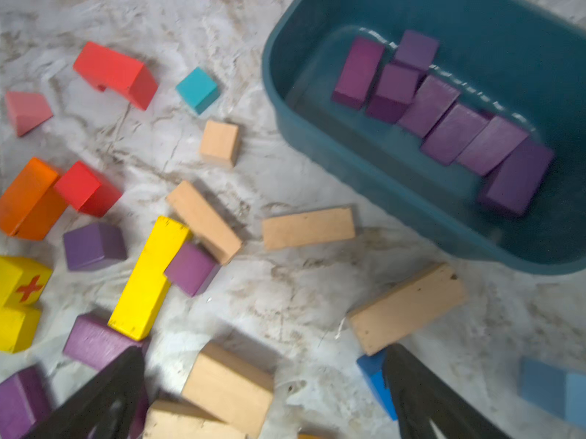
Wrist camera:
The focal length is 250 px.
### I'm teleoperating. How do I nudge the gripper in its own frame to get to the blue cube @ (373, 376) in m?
0.072 m to the right; 0.076 m down; 0.043 m forward

